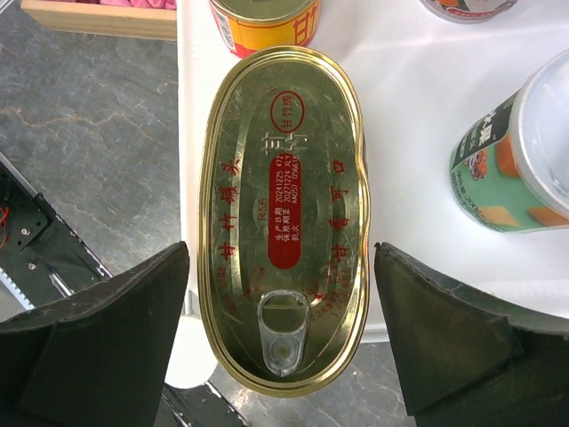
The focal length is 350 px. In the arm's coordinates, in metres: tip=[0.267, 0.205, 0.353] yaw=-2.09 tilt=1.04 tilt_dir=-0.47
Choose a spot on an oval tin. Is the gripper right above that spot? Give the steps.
Oval tin: at (283, 270)
Where the gripper would land: (280, 253)
Error right in the picture: about 0.003 m
Error up in the picture: about -0.007 m
Picture right, in the arm's axes = (cos(yaw), sin(yaw)) = (cos(-2.09), sin(-2.09)) = (-0.496, -0.868)
Picture up, in the arm's axes = (-sin(yaw), cos(yaw)) = (0.868, -0.496)
Move = error right * picture right + error up * picture up = 0.003 * (-0.496, -0.868) + (-0.007) * (0.868, -0.496) = (-0.008, 0.001) m
Goal = tip + move = (0.267, 0.205) + (-0.008, 0.001) = (0.259, 0.206) m
Distance to move = sqrt((-0.008)^2 + 0.001^2) = 0.008 m
Lined up (within 0.02 m)? 0.008 < 0.02, so yes
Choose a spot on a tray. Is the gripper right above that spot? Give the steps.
Tray: at (428, 75)
Where the gripper would land: (280, 253)
Error right in the picture: about 0.081 m
Error up in the picture: about 0.100 m
Picture right, in the arm's axes = (cos(yaw), sin(yaw)) = (cos(-2.09), sin(-2.09)) = (-0.496, -0.868)
Picture up, in the arm's axes = (-sin(yaw), cos(yaw)) = (0.868, -0.496)
Move = error right * picture right + error up * picture up = 0.081 * (-0.496, -0.868) + 0.100 * (0.868, -0.496) = (0.047, -0.120) m
Goal = tip + move = (0.267, 0.205) + (0.047, -0.120) = (0.314, 0.085) m
Distance to move = sqrt(0.047^2 + (-0.120)^2) = 0.129 m
Lined up (within 0.02 m)? 0.129 >= 0.02, so no
